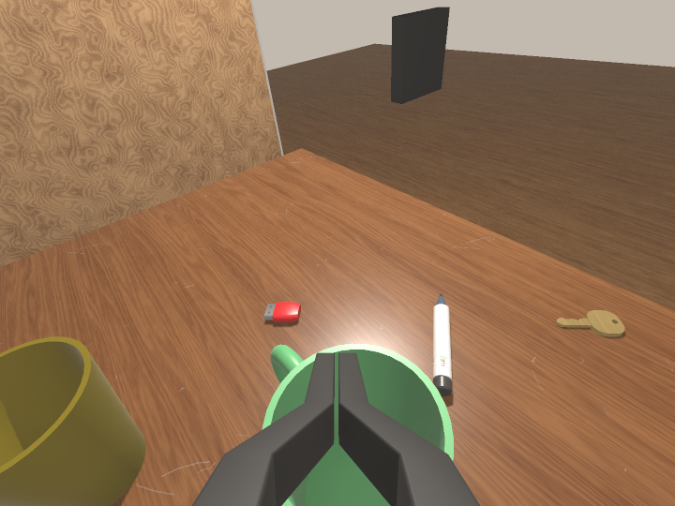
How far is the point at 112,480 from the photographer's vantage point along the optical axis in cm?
18.2

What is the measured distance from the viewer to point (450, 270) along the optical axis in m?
0.312

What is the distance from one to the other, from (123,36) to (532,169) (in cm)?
196.1

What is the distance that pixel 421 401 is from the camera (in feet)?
0.470

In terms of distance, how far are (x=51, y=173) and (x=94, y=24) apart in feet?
0.650

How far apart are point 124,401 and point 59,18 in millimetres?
444

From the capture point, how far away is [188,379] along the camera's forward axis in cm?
24.7

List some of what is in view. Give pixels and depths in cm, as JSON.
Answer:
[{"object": "marker", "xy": [442, 349], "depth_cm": 23.5}, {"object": "plug", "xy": [282, 312], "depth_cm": 27.8}, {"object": "cup", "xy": [80, 439], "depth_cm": 15.4}, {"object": "key", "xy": [596, 323], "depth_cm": 24.9}]

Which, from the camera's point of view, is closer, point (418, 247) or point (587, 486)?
point (587, 486)

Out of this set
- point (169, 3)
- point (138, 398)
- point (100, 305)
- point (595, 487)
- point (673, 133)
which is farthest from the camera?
point (673, 133)

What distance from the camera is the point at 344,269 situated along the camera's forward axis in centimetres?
32.5

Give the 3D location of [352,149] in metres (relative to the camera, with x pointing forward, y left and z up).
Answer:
(2.253, -0.105, 0.703)

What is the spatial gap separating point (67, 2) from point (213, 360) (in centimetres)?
45.2

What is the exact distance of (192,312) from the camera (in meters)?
0.299

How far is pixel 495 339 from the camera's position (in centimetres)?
25.1

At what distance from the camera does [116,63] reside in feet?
1.439

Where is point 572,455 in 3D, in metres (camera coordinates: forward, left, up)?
(0.189, -0.134, -0.116)

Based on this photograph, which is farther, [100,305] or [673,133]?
[673,133]
